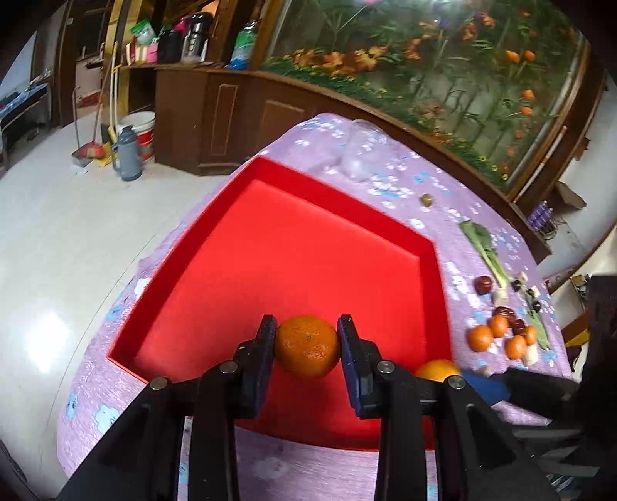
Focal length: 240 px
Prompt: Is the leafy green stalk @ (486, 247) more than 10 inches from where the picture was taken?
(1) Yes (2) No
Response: (1)

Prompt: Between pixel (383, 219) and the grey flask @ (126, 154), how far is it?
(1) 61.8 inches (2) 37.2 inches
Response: (1)

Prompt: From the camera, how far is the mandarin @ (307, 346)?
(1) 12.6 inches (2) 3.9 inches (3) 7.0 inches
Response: (2)

